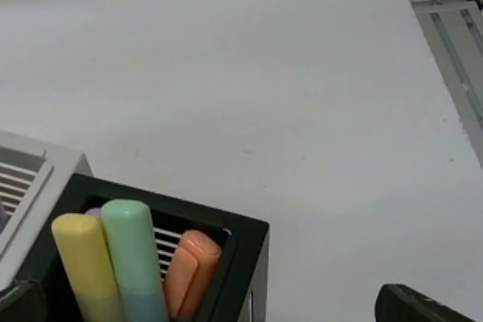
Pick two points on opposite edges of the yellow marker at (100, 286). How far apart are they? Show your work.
True span ≈ 2.1 cm
Opposite edges: (75, 293), (115, 283)
Span in pixels = √((115 - 75)² + (293 - 283)²) = 41 px
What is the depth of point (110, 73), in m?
0.51
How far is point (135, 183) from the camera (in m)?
0.45
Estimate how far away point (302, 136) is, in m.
0.46
